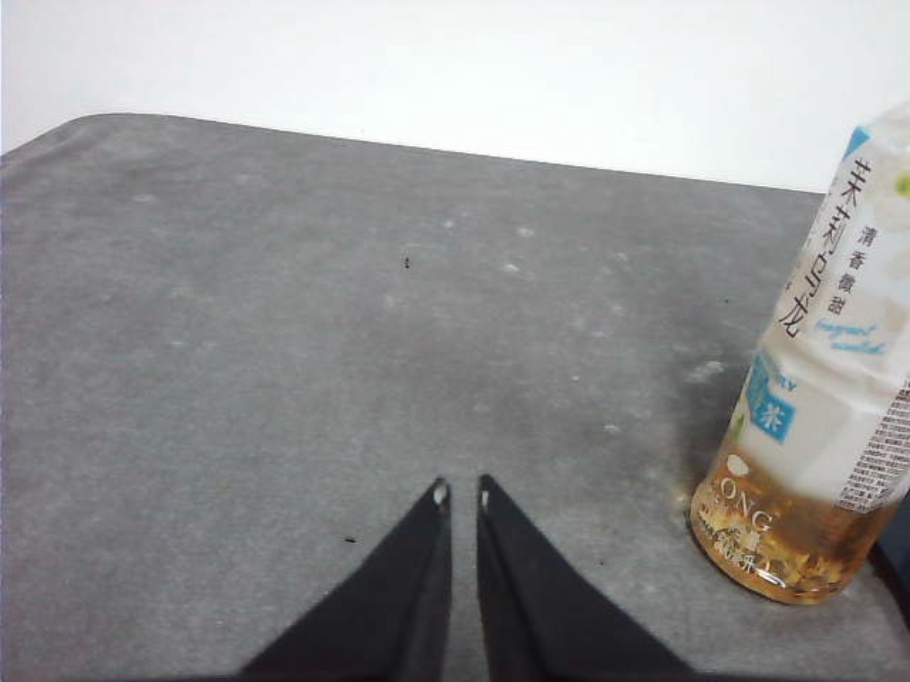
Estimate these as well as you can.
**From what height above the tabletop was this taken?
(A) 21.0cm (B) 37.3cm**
(A) 21.0cm

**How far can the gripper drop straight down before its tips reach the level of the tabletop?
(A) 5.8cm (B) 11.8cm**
(B) 11.8cm

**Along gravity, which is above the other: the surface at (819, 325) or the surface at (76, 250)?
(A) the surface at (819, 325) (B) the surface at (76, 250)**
(A) the surface at (819, 325)

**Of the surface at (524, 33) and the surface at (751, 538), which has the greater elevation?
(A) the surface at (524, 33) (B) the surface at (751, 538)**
(A) the surface at (524, 33)

